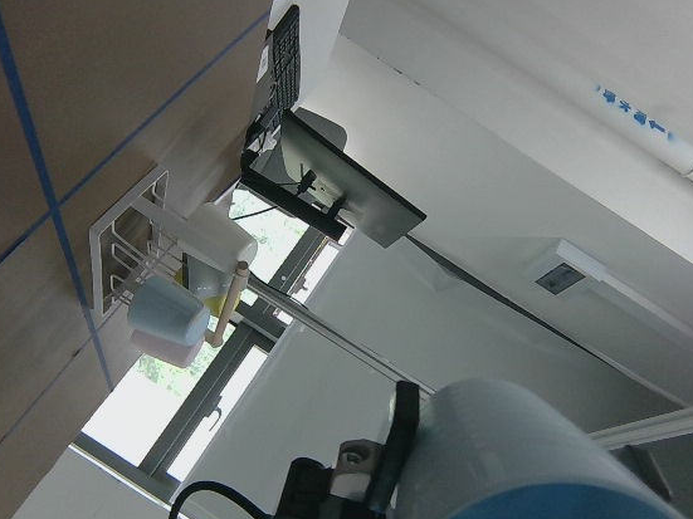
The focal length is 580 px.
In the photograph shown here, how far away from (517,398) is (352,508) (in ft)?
0.200

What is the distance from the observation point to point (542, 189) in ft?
8.021

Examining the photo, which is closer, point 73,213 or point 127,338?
point 73,213

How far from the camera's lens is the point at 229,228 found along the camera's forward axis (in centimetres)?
74.7

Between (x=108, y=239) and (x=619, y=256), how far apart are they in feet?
7.623

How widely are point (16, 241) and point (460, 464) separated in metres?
0.522

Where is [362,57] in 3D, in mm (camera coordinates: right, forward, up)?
(67, 2384, 829)

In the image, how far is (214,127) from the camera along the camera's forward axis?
33.54 inches

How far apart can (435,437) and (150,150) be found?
2.017 ft

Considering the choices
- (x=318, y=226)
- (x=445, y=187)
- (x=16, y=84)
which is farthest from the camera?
(x=445, y=187)

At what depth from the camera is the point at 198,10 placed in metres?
0.599

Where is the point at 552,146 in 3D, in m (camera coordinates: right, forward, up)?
(0.851, 2.405, 0.467)

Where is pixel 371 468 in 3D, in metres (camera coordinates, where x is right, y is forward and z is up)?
(0.007, 0.175, -0.062)

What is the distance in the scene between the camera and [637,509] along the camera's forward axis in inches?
6.74

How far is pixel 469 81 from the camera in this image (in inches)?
95.52

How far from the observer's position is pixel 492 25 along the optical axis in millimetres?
2420

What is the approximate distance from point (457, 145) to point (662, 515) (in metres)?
2.428

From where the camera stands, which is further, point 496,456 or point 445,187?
point 445,187

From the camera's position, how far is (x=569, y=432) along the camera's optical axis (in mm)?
167

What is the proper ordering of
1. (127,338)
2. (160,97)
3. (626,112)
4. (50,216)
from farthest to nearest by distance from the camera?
(626,112) → (127,338) → (160,97) → (50,216)

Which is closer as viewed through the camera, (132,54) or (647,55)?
(132,54)

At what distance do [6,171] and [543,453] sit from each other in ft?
1.536

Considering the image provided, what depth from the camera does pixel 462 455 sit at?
156 mm
